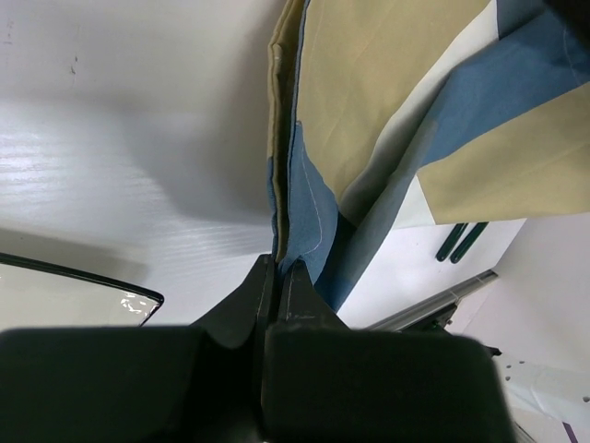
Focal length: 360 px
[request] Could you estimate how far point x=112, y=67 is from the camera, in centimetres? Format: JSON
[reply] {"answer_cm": 14.5}
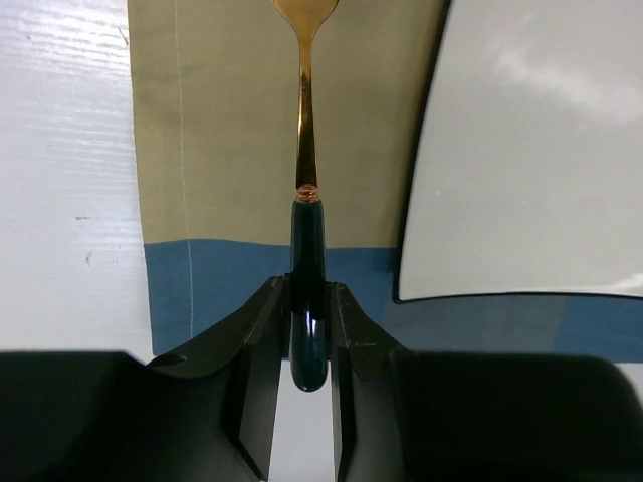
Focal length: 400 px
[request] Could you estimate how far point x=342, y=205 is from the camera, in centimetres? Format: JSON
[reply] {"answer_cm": 22.7}
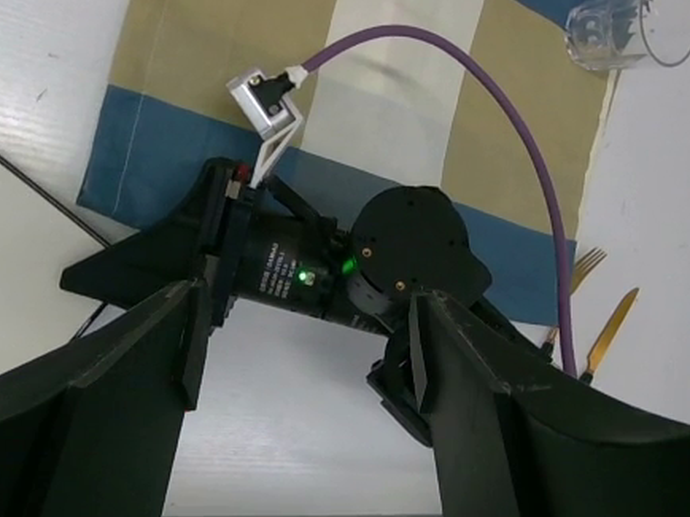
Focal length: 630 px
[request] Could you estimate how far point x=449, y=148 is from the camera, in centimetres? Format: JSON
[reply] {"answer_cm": 54.3}
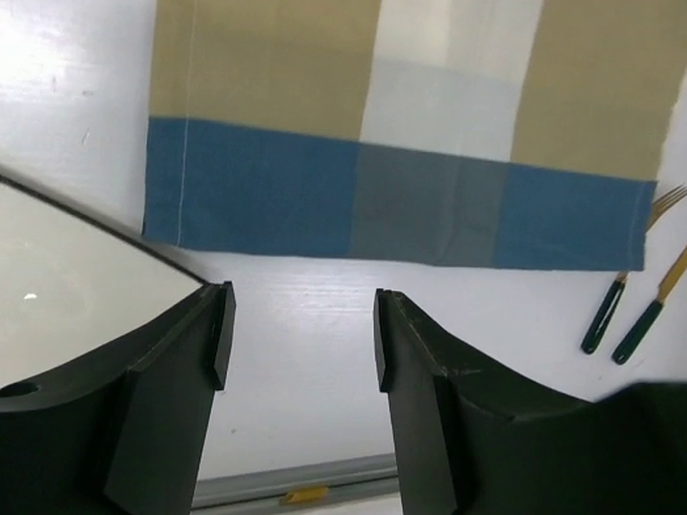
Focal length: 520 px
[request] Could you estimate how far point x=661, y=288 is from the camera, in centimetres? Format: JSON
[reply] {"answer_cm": 57.3}
